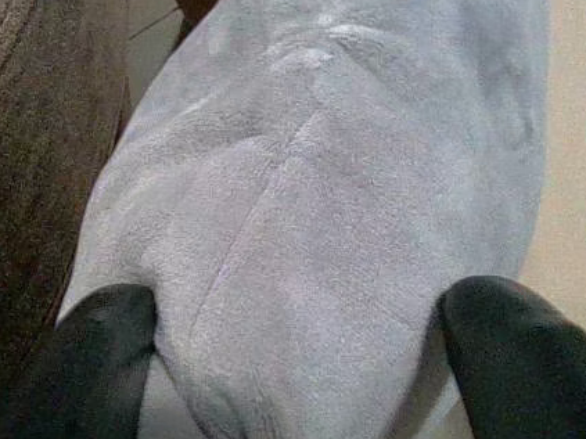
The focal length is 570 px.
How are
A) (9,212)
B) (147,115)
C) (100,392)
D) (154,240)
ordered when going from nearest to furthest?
(100,392), (154,240), (147,115), (9,212)

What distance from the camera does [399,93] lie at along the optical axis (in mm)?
117

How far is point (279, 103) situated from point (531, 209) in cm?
8.7

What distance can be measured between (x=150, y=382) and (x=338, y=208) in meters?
0.043

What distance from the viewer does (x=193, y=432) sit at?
3.32 inches

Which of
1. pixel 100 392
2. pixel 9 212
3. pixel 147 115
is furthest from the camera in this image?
pixel 9 212

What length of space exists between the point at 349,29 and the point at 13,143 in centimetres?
11.8

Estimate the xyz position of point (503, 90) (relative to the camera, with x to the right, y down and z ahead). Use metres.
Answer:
(0.052, -0.032, 0.147)

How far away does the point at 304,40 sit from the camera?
11.8 centimetres

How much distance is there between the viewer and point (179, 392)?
0.282ft

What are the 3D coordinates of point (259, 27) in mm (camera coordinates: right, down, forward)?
(-8, -43, 128)

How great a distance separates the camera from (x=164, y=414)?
0.085 m

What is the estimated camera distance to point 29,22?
0.174 meters

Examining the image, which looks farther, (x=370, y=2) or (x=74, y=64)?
(x=74, y=64)

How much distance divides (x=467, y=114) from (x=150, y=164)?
70 mm

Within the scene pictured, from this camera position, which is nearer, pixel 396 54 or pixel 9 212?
pixel 396 54

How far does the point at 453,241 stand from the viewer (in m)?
0.110

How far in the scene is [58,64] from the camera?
0.643 feet

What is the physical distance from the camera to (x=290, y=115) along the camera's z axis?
4.16 inches

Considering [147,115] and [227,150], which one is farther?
[147,115]

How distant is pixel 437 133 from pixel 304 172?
0.113ft

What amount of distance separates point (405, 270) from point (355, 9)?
0.193 feet

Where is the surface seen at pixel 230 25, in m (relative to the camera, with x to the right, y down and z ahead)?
(-0.015, -0.046, 0.138)
